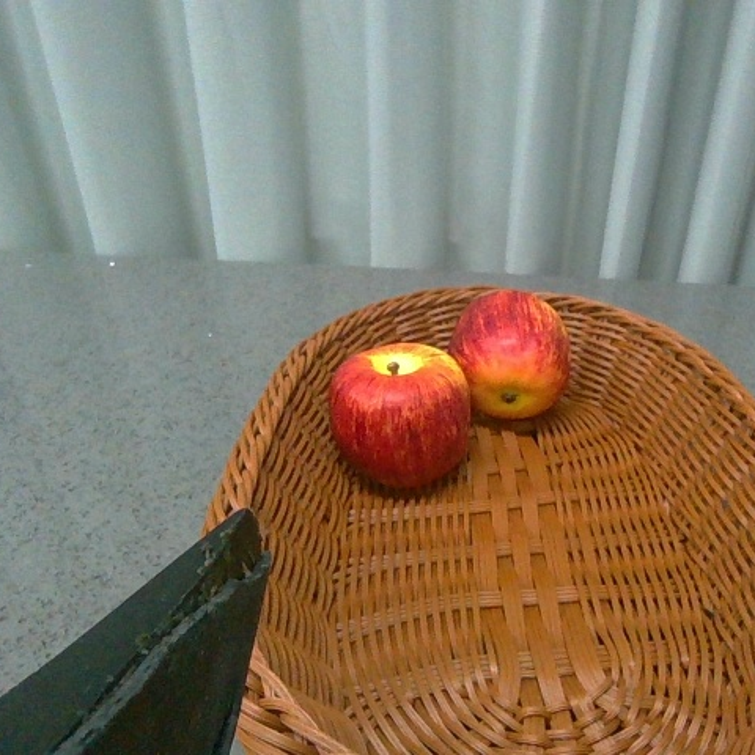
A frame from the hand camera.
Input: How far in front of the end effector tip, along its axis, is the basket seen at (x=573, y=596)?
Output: about 110 mm
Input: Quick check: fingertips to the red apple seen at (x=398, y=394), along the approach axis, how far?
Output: about 175 mm
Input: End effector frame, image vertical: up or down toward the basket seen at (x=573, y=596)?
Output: down
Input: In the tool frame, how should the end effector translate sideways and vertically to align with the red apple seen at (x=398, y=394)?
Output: left by 35 mm, then down by 81 mm
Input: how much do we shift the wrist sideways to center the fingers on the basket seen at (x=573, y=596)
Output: right by 42 mm
